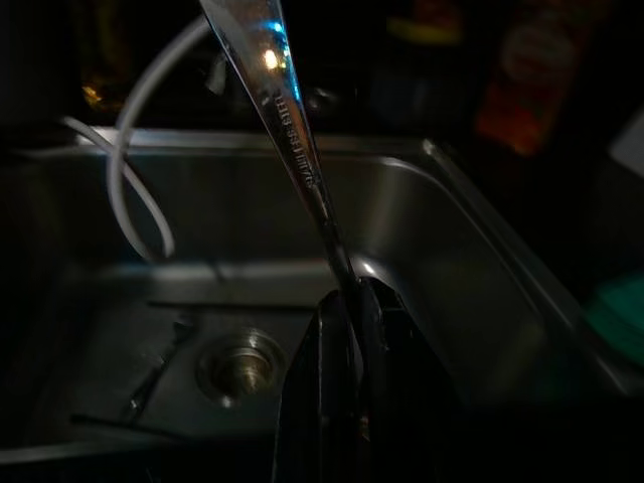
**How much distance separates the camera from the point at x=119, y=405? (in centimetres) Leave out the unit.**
45.4

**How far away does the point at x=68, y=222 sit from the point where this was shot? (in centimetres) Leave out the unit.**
49.3

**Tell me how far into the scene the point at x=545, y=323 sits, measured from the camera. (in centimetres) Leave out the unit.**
32.7

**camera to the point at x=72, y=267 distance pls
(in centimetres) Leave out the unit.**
52.9

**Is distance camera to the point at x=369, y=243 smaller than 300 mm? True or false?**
false

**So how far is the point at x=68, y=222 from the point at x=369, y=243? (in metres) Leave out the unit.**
0.384

